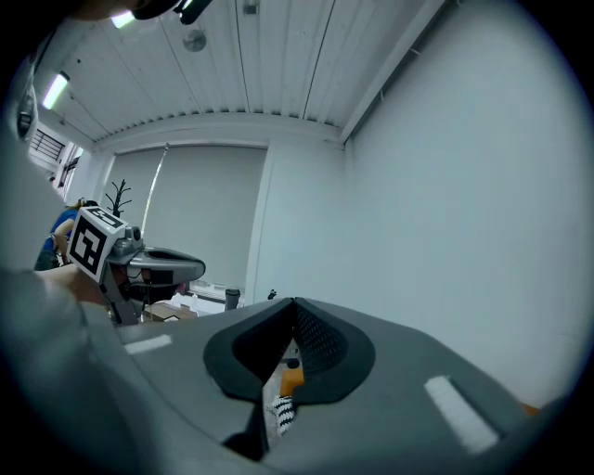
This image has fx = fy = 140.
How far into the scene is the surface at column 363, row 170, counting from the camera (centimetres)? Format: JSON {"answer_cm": 145.9}
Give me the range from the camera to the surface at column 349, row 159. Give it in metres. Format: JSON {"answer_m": 1.736}
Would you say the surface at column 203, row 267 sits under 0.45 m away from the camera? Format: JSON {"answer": true}
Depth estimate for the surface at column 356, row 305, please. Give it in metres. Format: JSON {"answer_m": 1.247}
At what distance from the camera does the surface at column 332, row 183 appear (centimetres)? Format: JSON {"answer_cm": 175.8}
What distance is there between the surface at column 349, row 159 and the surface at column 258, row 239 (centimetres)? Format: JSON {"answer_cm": 161.5}
